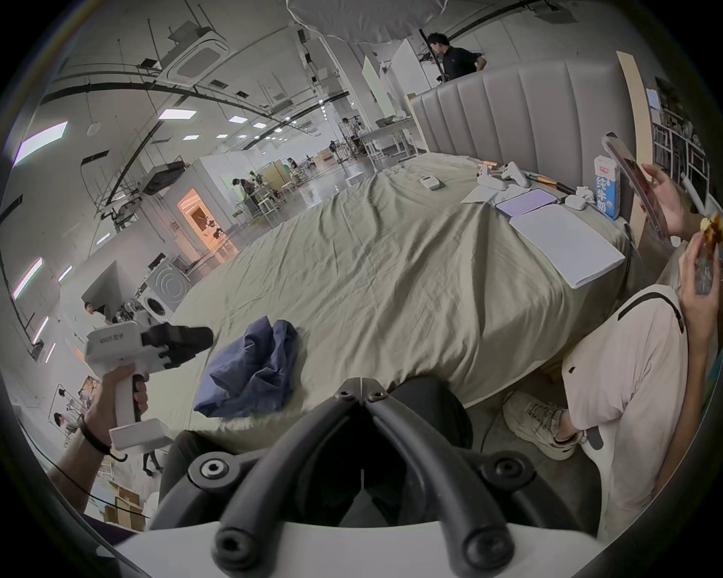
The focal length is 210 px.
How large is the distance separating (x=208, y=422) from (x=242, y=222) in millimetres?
7135

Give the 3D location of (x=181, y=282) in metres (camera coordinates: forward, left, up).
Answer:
(2.312, 2.541, 0.090)

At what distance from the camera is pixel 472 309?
0.879ft

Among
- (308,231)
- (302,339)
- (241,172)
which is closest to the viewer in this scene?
(302,339)

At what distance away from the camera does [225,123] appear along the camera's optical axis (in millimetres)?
4899

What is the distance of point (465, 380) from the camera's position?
0.254 metres

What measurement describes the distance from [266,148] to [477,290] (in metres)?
8.278

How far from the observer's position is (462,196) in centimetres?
51.5

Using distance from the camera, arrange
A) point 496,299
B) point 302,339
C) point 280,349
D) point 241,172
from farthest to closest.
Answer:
point 241,172
point 302,339
point 280,349
point 496,299

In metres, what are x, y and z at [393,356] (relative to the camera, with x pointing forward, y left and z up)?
(0.276, -0.043, -0.091)

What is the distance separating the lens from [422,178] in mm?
719

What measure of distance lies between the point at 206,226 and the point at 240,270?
7682 mm

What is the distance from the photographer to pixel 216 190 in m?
5.589

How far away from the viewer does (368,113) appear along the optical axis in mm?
4481

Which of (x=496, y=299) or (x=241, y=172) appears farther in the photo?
(x=241, y=172)

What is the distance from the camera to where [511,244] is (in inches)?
12.76

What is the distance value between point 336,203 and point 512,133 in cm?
78.6

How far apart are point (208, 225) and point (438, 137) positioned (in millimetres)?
8180

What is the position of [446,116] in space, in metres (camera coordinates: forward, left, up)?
(0.681, -0.368, 0.753)

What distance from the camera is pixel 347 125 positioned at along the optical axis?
5789 mm

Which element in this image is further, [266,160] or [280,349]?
[266,160]

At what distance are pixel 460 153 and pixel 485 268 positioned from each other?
77.3cm

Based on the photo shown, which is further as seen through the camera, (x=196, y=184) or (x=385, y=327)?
(x=196, y=184)
